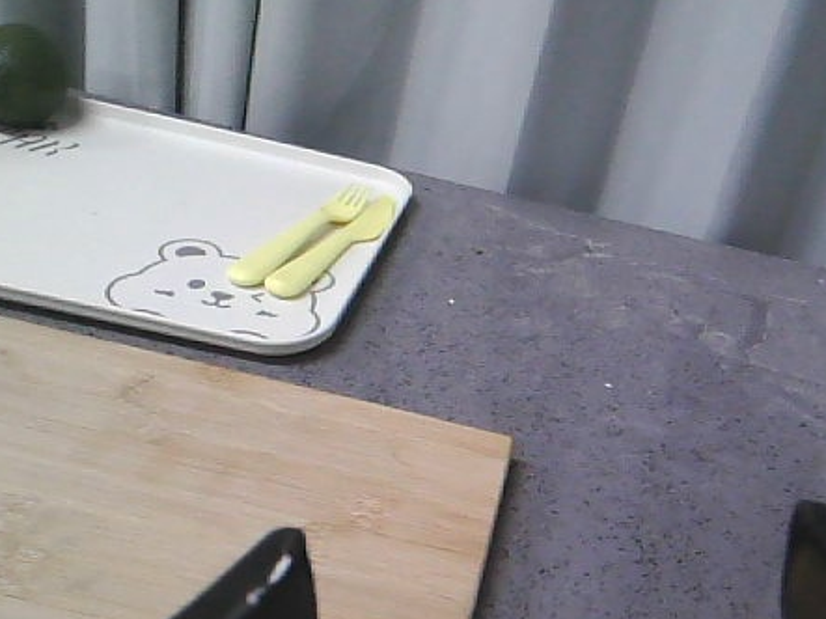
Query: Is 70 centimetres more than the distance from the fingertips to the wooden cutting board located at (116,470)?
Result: Yes
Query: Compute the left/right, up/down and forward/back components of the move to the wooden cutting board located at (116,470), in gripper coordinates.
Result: 17.5 centimetres to the left, 11.2 centimetres down, 23.1 centimetres forward
